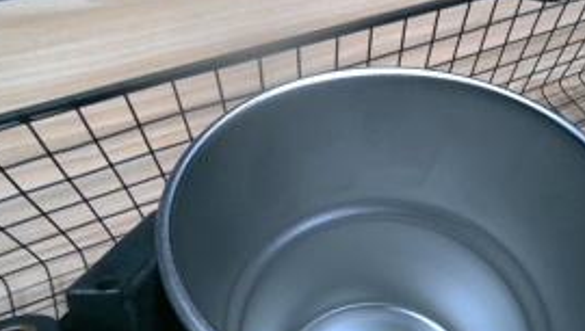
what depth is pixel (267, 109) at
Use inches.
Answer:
3.3 inches.
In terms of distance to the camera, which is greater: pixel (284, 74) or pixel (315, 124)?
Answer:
Pixel (284, 74).
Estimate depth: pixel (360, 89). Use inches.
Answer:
3.5 inches.
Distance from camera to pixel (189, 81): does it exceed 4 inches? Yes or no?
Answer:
Yes.
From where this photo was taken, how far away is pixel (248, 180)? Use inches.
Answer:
3.5 inches.
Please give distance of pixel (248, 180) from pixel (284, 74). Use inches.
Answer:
6.5 inches.
